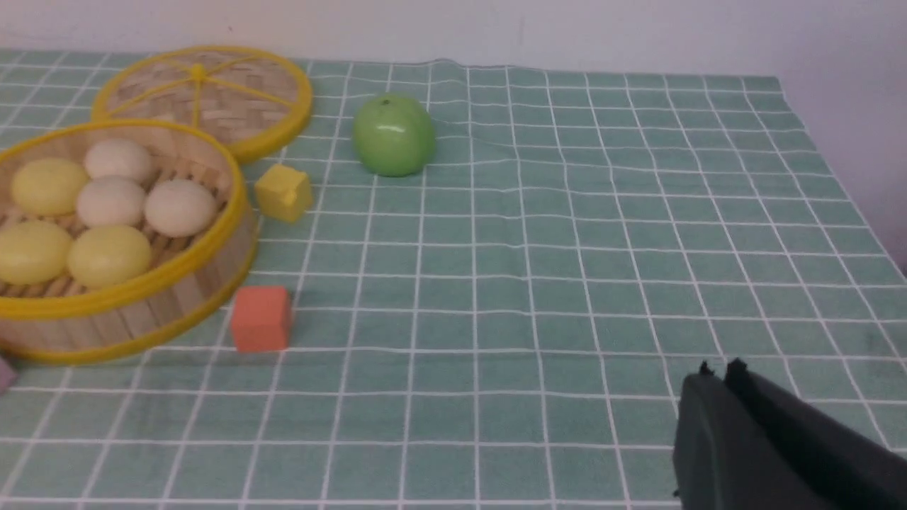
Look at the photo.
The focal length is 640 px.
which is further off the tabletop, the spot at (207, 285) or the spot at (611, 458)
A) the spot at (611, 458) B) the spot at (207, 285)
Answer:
B
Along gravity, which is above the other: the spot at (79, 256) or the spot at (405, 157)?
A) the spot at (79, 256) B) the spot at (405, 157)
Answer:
A
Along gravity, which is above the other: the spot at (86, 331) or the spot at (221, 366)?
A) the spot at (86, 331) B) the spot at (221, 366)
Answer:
A
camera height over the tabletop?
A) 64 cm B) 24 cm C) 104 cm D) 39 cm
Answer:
D
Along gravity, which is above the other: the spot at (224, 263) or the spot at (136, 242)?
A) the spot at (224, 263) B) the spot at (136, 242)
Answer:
B
